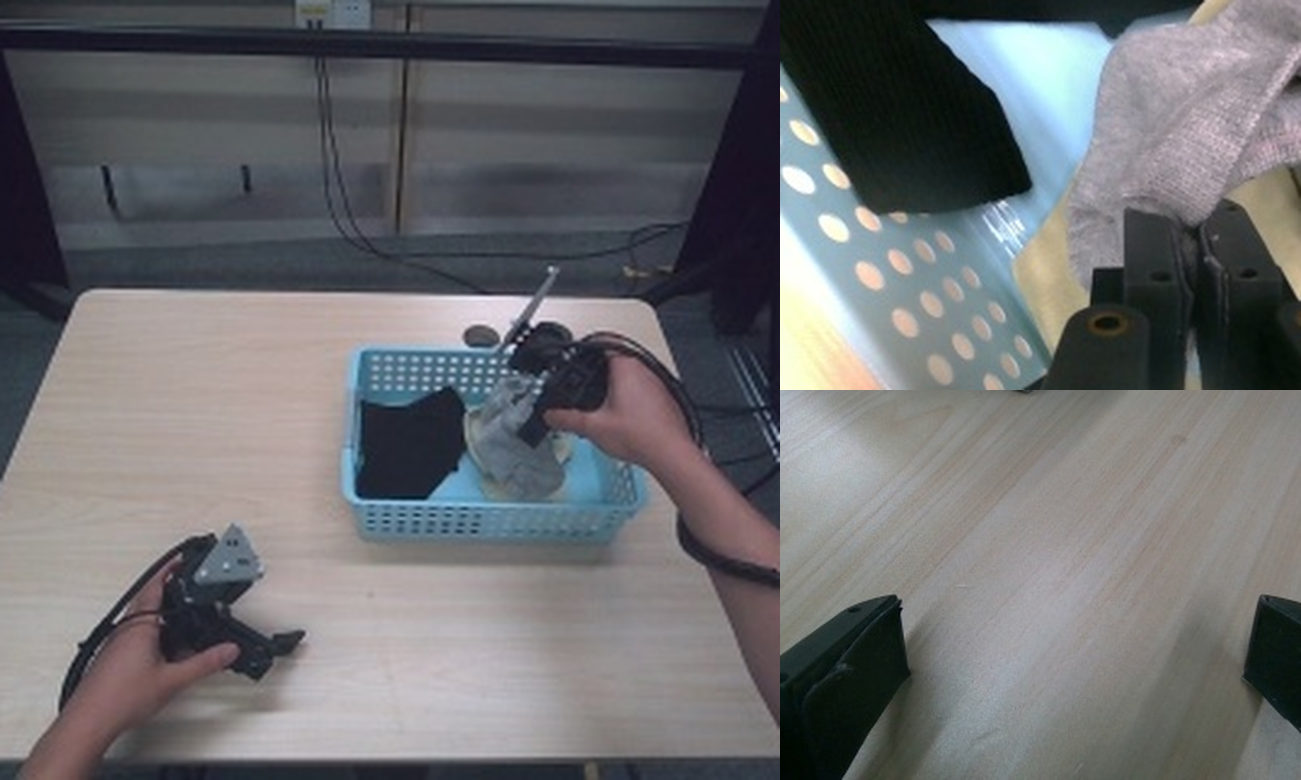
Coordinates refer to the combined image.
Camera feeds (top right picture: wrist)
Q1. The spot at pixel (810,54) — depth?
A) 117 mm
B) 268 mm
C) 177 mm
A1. C)

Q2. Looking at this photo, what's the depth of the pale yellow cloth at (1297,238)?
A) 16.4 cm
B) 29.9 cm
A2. A)

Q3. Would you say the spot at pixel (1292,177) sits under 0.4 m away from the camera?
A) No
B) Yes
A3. B)

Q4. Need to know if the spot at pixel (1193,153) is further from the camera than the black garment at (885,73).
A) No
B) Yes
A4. A)

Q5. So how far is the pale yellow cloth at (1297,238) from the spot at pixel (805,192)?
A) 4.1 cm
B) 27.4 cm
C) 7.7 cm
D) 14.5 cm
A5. D)

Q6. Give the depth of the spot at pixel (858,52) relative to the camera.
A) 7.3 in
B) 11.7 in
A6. A)

